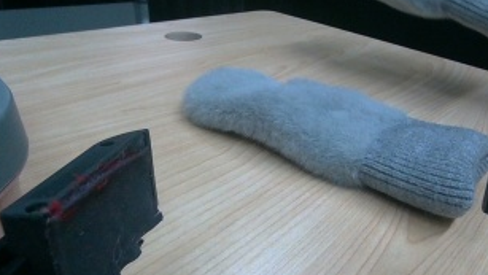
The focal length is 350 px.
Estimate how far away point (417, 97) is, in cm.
35.4
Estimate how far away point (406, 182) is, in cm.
18.7
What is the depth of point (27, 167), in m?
0.202
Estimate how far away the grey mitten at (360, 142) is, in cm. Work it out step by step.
Physical size ≈ 20.4 cm
Edges: (190, 86), (478, 181)
Size in the image = √((478 - 190)² + (181 - 86)²) = 303 px
Depth = focal length × physical size / size in the image = 350 × 20.4 / 303 = 23.6 cm
